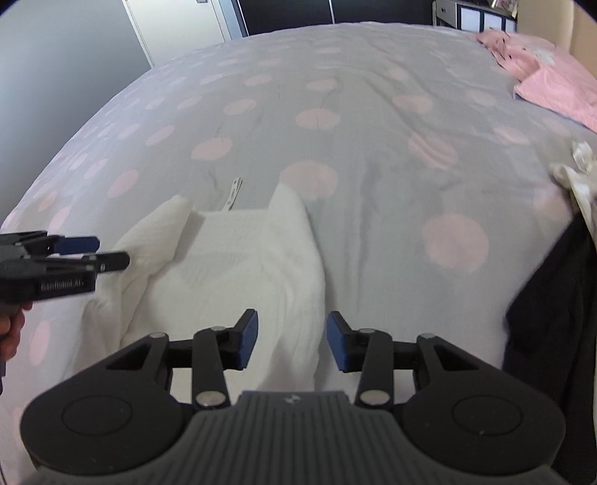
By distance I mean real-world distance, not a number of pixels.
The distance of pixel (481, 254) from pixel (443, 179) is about 10.8 centimetres.
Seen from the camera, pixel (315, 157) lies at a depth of 35.0 centimetres.
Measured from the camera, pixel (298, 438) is 4.4 centimetres away.
